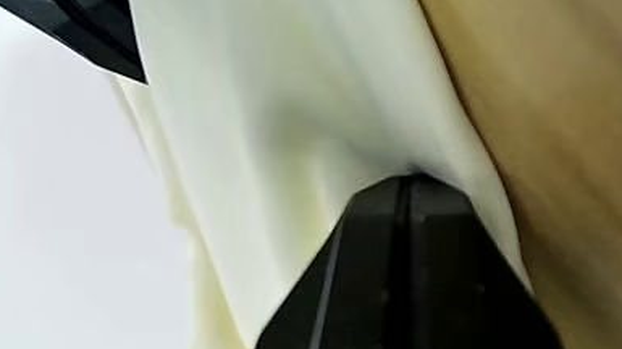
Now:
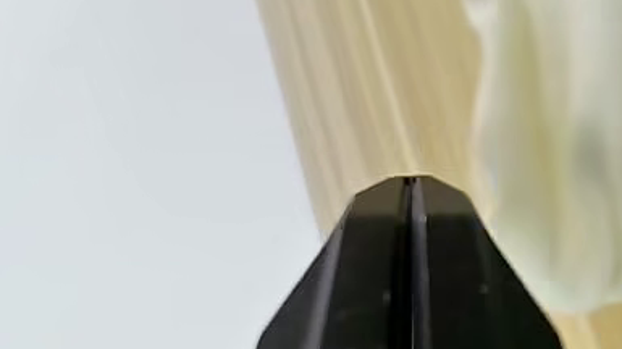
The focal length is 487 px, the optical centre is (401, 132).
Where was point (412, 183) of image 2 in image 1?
on the gripper
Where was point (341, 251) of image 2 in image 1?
on the gripper
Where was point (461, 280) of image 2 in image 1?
on the gripper
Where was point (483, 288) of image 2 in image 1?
on the gripper
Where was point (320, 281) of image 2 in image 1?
on the gripper
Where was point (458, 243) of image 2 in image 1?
on the gripper
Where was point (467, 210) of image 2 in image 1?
on the gripper
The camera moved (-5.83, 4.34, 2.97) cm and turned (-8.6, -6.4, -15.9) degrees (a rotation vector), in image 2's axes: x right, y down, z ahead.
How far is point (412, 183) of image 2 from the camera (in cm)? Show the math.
In image 1: it moves with the camera, so can't triangulate
Depth ≈ 9.0 cm
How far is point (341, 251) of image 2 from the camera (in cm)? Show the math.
In image 1: it moves with the camera, so can't triangulate
Depth ≈ 7.0 cm
